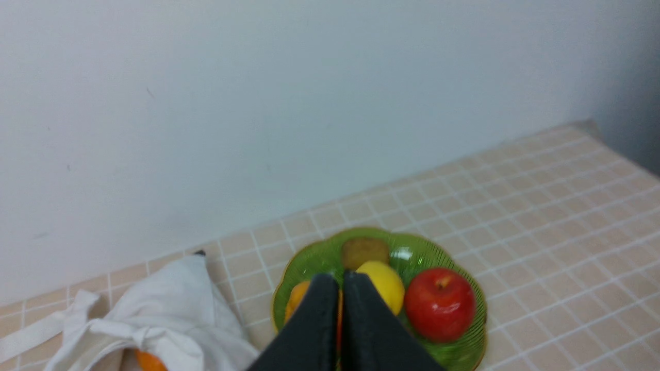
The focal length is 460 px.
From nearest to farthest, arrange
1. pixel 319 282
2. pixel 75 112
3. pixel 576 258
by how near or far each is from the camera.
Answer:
pixel 319 282
pixel 75 112
pixel 576 258

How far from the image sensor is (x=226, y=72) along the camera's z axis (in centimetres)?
53.3

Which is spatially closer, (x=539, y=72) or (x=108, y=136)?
(x=108, y=136)

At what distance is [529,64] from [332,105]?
384 millimetres

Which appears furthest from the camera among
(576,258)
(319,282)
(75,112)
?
(576,258)

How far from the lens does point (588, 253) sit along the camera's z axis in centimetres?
69.4

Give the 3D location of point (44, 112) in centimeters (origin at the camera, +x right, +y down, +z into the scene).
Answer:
(-28.6, -7.9, 46.5)

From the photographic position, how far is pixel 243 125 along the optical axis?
58.7 cm

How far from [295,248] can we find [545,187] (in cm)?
47.0

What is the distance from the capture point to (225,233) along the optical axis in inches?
26.79

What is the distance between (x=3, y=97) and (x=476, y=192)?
67.1cm

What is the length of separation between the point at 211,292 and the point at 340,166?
0.28m

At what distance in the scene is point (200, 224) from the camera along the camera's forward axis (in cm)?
64.8

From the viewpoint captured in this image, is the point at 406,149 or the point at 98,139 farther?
the point at 406,149

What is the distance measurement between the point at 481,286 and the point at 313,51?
377 millimetres

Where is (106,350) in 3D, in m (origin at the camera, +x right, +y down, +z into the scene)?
(-0.203, 0.144, 0.423)

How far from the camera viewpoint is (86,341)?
42.2 centimetres

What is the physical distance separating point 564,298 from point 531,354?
0.381 feet

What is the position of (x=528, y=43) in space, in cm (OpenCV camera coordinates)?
(32.0, -24.1, 76.2)

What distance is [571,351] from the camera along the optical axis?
0.55m

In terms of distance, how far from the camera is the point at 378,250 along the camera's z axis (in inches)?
23.78

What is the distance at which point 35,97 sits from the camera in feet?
1.49
